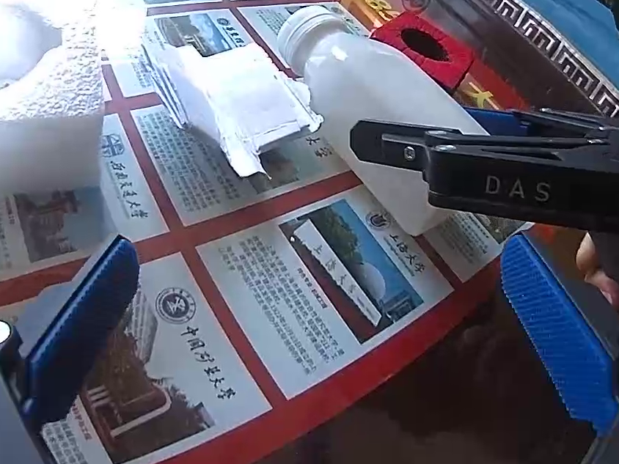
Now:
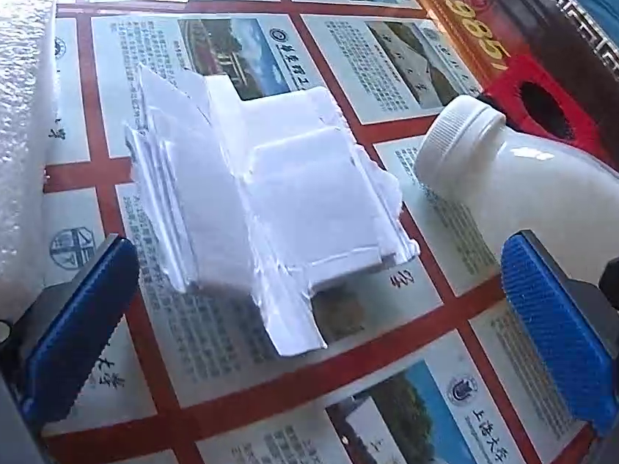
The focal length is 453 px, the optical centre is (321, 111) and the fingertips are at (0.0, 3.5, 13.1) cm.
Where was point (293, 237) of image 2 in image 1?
[243, 123]
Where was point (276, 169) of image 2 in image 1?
[229, 88]
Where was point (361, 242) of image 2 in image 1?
[286, 120]
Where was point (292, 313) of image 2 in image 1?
[246, 157]
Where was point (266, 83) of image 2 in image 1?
[218, 49]
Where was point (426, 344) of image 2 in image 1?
[345, 190]
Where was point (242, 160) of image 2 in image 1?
[207, 86]
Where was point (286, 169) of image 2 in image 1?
[234, 87]
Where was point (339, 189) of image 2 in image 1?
[269, 94]
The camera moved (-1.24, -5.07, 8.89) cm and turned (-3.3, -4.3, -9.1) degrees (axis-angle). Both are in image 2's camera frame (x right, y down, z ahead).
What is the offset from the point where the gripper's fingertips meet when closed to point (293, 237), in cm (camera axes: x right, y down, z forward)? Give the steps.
Same point in image 1: (243, 123)
Lens distortion: small
With the camera's turn undone = (243, 123) rotated by (3.3, 4.3, 9.1) degrees = (279, 87)
Parallax in y = 87 - 237 = -150 px
Pixels from centre = 87 - 111 = -24 px
Depth = (focal length * move down - pixels from centre * move ahead) / parallax = (453 * (-5.07) - (-24) * 8.89) / (-150) = (-2296.71 - (-213.36)) / (-150) = -2083.35 / (-150) = 13.9 cm
Right of the camera = (x - centre x) * depth / focal length = (293 - 321) * 13.9 / 453 = -0.9 cm
Down from the camera = (y - centre y) * depth / focal length = (237 - 111) * 13.9 / 453 = 3.9 cm
From the fingertips = (right, down, depth) - fingertips = (-0.9, 3.9, 13.9) - (0.0, 3.5, 13.1) = (-0.9, 0.4, 0.8) cm
Between the fingers? maybe
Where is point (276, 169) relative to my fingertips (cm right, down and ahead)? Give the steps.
Same point in image 1: (229, 88)
Lens distortion: small
With the camera's turn undone = (229, 88) rotated by (3.3, 4.3, 9.1) degrees = (270, 51)
Parallax in y = 51 - 169 = -118 px
Pixels from centre = 51 - 111 = -60 px
Depth = (focal length * move down - pixels from centre * move ahead) / parallax = (453 * (-5.07) - (-60) * 8.89) / (-118) = (-2296.71 - (-533.4)) / (-118) = -1763.31 / (-118) = 14.9 cm
Right of the camera = (x - centre x) * depth / focal length = (276 - 321) * 14.9 / 453 = -1.5 cm
Down from the camera = (y - centre y) * depth / focal length = (169 - 111) * 14.9 / 453 = 1.9 cm
From the fingertips = (right, down, depth) - fingertips = (-1.5, 1.9, 14.9) - (0.0, 3.5, 13.1) = (-1.5, -1.6, 1.8) cm
Between the fingers? no
